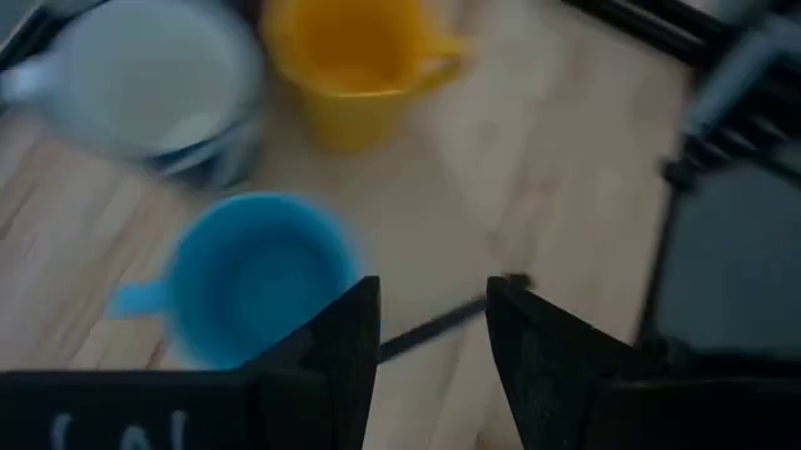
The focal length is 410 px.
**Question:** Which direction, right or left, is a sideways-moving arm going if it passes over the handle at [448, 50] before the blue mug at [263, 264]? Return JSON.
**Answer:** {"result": "left"}

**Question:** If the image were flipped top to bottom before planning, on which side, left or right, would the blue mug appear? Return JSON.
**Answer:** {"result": "left"}

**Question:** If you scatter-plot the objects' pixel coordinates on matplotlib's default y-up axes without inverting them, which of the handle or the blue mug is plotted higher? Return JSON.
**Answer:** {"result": "the blue mug"}

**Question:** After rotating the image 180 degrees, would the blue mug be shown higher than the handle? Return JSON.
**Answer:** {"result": "yes"}

